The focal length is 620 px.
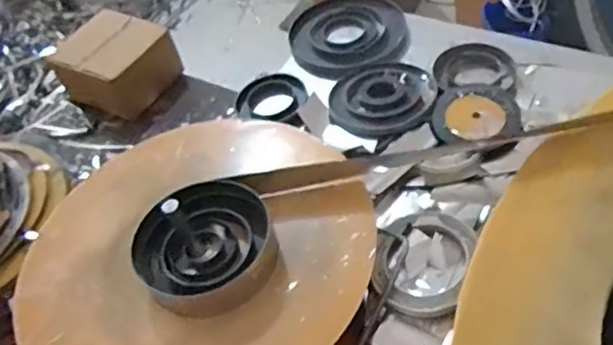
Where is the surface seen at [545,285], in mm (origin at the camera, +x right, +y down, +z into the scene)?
(246, 116, 613)

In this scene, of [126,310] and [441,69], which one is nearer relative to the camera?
[126,310]

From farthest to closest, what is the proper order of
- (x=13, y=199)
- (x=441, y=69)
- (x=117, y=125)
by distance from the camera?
(x=117, y=125) → (x=13, y=199) → (x=441, y=69)

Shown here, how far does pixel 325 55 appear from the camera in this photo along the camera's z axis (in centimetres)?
100.9

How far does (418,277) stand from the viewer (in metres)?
0.72

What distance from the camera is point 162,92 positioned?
1.88 metres

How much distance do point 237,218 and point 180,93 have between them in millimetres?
1226

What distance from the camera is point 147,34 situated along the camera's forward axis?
5.853 feet

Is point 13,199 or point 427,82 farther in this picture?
point 13,199

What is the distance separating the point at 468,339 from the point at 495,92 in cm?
39.3

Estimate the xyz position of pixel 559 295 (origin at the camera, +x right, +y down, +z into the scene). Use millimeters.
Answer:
(257, 125, 603)

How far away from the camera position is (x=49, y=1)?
2.56 meters

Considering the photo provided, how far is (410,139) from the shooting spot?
83.4 cm

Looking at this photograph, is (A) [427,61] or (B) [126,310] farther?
(A) [427,61]

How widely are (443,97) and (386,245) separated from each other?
245mm

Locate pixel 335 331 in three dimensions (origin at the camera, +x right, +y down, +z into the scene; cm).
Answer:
(3.1, 15.9, 62.8)

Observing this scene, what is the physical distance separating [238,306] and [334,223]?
0.455 ft

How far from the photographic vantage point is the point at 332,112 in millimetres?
898

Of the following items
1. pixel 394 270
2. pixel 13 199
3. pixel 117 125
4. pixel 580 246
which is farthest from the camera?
pixel 117 125

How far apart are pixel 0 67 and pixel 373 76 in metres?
1.88

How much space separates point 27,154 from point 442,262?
1.08 m

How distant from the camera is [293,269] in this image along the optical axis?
26.83 inches

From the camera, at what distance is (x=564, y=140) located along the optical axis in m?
0.70
